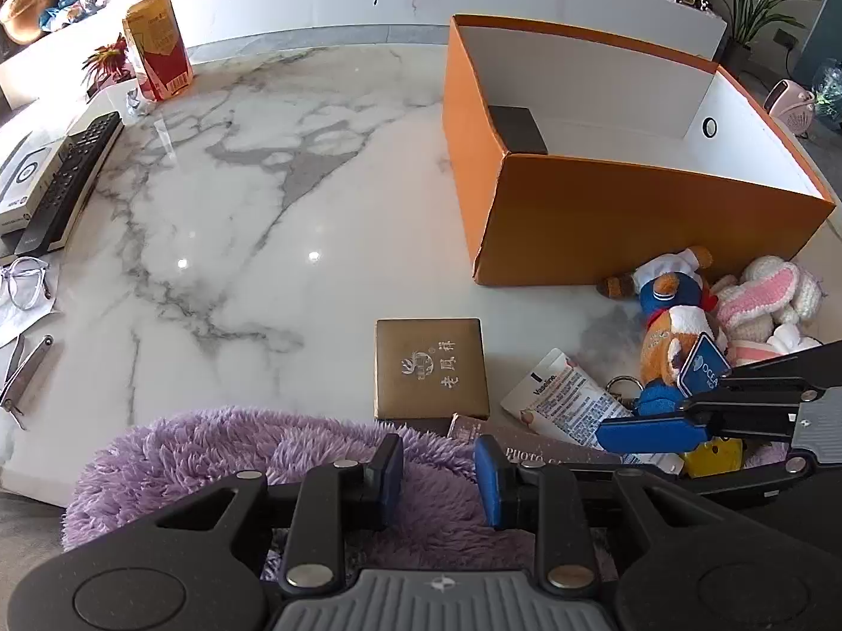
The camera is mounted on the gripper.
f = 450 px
- Vertically in the image, from the black case located at <518, 127> to the pink rabbit plush: up or down?
- Down
- In the image, to move the Vaseline tube to the black case located at <518, 127>, is the direction down or up?
- Up
- Is the gold square box located at <431, 368> less than 90 millimetres in width?
- Yes
- The pink rabbit plush: which way does the Vaseline tube have to move to get there, right or left?
- Right
- how far and which way, in camera directions (left/right, up/down, forward/back), is the black case located at <518, 127> from the orange box located at <637, 222>? I need it in mm.
- Left 59 millimetres, up 112 millimetres, forward 96 millimetres
- Horizontally, relative to the sailor plush dog, is the black case located at <518, 127> left or right in the picture?
- Left
- With respect to the black case located at <518, 127>, where is the gold square box located at <431, 368> in depth from the camera: farther or closer?
- Closer
